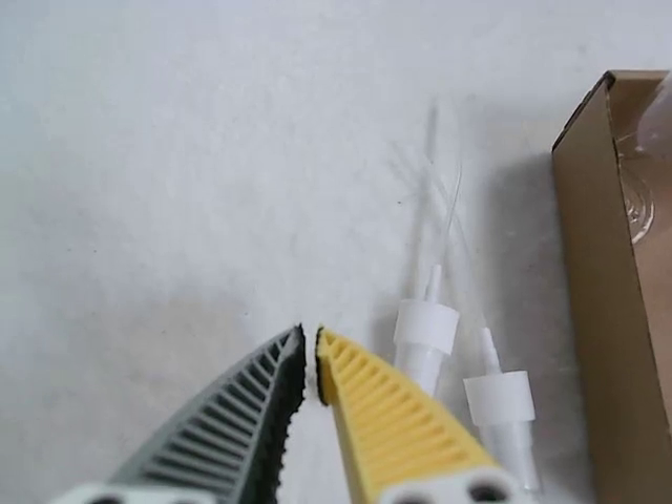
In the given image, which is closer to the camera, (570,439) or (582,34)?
(570,439)

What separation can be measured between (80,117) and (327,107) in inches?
4.45

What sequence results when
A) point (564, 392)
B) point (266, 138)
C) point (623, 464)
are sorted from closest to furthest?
point (623, 464) < point (564, 392) < point (266, 138)

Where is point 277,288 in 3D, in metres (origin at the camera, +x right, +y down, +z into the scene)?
(-0.024, 0.014, 0.192)

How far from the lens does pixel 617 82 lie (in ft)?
0.554

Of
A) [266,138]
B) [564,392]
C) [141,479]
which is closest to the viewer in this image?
[141,479]

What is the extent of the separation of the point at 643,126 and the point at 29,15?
0.923ft

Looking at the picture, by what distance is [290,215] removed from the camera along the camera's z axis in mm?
202

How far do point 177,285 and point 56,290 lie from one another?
0.048 metres

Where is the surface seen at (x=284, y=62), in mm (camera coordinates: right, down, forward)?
(-25, -92, 229)

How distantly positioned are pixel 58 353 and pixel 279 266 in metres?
0.091

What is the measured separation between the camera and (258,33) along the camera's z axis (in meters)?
0.235

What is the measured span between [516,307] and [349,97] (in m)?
0.120

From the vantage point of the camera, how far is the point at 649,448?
0.137 meters

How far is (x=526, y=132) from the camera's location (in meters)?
0.217

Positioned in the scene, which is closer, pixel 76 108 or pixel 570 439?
pixel 570 439

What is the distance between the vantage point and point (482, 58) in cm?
23.1

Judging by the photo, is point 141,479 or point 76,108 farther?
point 76,108

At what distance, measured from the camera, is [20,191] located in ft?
0.673

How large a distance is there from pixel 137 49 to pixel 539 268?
0.212 m

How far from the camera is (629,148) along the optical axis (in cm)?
19.9

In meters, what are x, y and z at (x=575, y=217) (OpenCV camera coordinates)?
(0.095, -0.014, 0.188)

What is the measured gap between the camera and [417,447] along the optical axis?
85 millimetres
